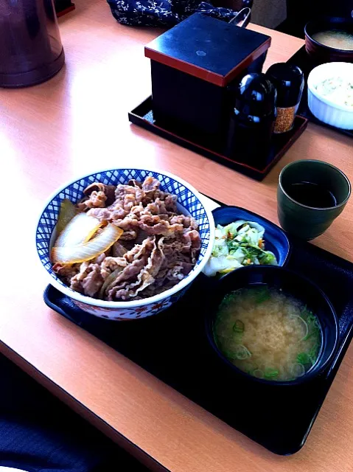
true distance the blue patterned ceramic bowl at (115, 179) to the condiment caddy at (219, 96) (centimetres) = 17.0
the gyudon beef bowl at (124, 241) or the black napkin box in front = gyudon beef bowl
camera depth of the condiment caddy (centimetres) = 72.2
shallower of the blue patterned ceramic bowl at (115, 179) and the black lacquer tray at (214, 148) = blue patterned ceramic bowl
